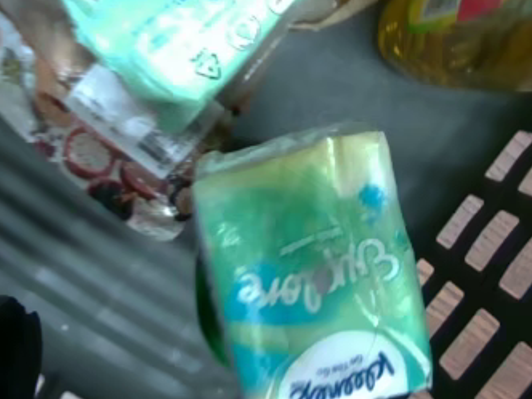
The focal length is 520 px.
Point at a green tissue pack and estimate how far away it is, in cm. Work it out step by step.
Pixel: (308, 278)
Opposite edges: (208, 296), (412, 255)
Apparent size = √((412 - 208)² + (296 - 255)²) = 208 px
Real size ≈ 5.4 cm
Depth = focal length × real size / apparent size = 520 × 5.4 / 208 = 13.5 cm
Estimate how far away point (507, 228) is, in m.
0.208
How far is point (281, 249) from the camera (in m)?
0.130
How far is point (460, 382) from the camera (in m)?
0.181
